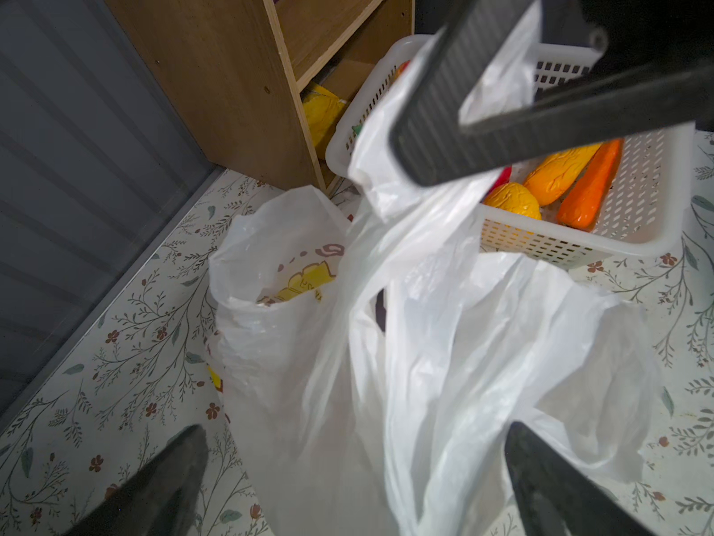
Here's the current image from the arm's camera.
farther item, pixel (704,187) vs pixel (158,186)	pixel (158,186)
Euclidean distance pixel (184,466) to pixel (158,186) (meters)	0.523
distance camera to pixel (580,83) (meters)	0.071
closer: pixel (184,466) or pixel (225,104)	pixel (184,466)
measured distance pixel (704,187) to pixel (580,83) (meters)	0.501
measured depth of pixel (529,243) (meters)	0.333
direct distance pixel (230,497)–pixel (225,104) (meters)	0.433
